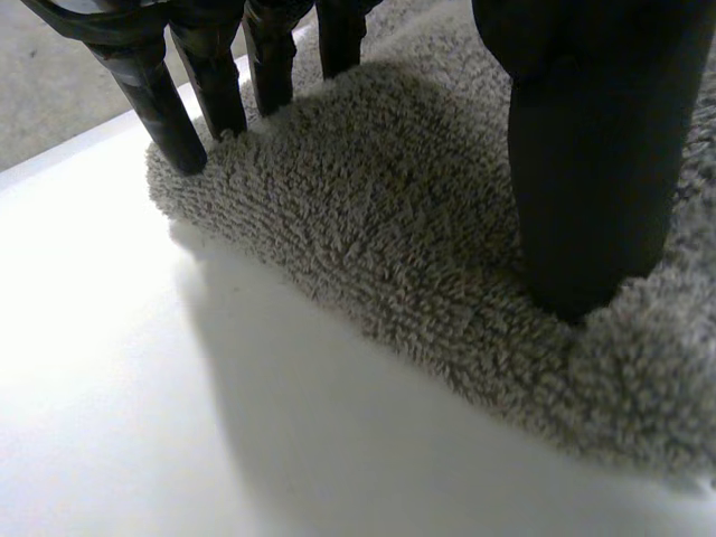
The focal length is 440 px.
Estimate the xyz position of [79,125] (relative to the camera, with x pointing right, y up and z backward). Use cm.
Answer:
(-37.4, 19.6, -58.3)

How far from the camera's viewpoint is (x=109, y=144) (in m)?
0.493

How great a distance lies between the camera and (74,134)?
58.3cm

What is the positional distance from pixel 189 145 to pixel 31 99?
1.346 ft

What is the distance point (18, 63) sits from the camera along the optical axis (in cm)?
52.9

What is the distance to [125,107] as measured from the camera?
0.600 m

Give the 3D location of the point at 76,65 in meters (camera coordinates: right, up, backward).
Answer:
(-0.362, 0.265, -0.557)

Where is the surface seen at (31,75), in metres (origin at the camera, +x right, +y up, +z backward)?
(-0.406, 0.244, -0.540)

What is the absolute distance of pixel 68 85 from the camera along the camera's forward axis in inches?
22.09

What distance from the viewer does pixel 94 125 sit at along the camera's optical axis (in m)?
0.589

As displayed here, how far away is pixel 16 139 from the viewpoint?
1.831ft

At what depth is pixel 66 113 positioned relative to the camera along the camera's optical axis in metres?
0.572

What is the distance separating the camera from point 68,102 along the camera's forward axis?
0.569 meters
